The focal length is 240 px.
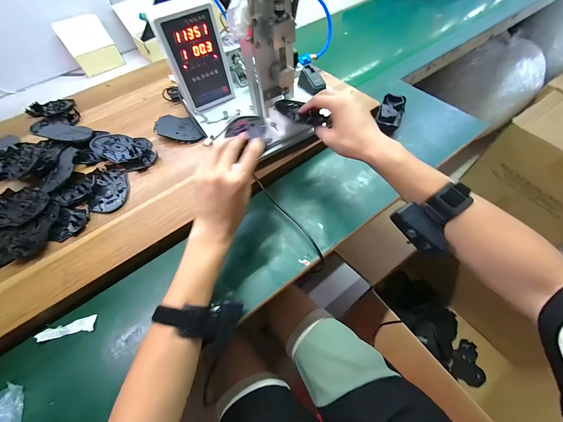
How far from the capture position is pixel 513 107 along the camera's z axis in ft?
3.493

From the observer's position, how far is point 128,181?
0.475m

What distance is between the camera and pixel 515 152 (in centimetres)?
102.7

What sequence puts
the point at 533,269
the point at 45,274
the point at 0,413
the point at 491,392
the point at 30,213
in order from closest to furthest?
the point at 533,269 → the point at 0,413 → the point at 45,274 → the point at 30,213 → the point at 491,392

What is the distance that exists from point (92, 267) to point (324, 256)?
1.214ft

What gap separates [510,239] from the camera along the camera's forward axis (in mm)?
266

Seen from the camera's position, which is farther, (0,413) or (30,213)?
(30,213)

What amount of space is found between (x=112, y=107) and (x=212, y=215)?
551mm

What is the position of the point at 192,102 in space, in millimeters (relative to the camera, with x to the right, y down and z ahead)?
(-194, -235, 515)

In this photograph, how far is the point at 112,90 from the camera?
2.223 ft

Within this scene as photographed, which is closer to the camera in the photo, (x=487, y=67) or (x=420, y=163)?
(x=420, y=163)

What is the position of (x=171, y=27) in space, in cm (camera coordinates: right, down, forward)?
(-19.2, -31.8, 41.3)

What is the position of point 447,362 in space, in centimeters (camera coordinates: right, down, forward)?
(63.8, 58.1, 91.2)

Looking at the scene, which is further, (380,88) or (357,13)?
(357,13)

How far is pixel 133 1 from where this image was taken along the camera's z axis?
0.741 meters

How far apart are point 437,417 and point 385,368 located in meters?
0.094

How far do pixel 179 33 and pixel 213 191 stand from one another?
1.079 ft

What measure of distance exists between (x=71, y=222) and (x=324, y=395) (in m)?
0.545

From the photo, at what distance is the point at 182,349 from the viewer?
27.2 centimetres

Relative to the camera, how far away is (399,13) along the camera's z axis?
1.039m

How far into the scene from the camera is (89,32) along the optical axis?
71.9 centimetres

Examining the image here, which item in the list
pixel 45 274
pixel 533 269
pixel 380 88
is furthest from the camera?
pixel 380 88

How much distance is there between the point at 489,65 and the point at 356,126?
1.252 meters
